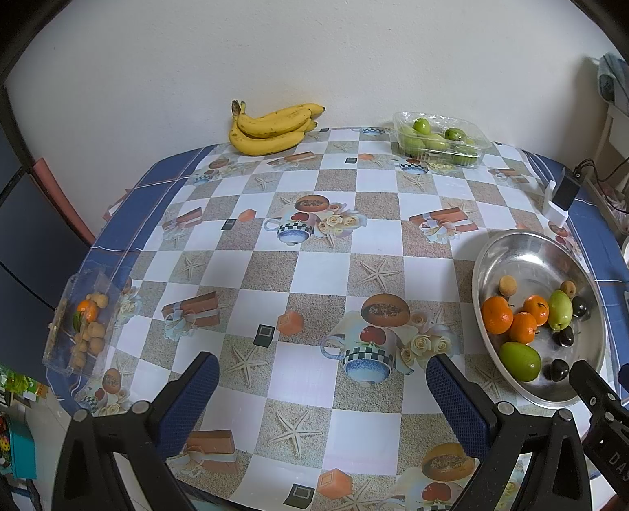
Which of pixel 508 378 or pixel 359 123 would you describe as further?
pixel 359 123

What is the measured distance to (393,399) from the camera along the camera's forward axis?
0.198 metres

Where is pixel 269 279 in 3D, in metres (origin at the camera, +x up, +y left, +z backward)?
(-0.030, 0.056, -0.306)

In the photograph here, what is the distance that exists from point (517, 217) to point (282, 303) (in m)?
0.388

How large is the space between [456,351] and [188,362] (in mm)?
303

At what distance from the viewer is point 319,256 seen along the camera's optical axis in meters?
0.317

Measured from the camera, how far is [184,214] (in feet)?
1.408

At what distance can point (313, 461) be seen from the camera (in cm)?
17.0

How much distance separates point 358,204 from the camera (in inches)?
14.35

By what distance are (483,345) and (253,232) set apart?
0.337 meters

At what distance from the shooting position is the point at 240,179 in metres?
0.457

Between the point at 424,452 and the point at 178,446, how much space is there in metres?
0.208

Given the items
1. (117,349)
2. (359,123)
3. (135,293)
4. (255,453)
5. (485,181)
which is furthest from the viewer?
(359,123)

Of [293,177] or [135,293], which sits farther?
[293,177]

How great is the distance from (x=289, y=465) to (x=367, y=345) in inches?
5.68

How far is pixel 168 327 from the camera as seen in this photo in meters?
0.284

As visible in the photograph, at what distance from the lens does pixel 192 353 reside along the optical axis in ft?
0.846

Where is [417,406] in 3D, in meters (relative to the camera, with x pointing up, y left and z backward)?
(-0.140, -0.097, -0.189)

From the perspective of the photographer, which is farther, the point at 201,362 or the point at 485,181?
the point at 485,181

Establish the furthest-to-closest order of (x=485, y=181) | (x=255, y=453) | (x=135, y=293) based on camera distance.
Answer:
(x=485, y=181)
(x=135, y=293)
(x=255, y=453)

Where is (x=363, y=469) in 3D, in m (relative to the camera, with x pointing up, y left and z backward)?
(-0.187, -0.043, -0.158)

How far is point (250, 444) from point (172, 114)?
76.9 centimetres

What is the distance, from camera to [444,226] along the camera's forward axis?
316mm
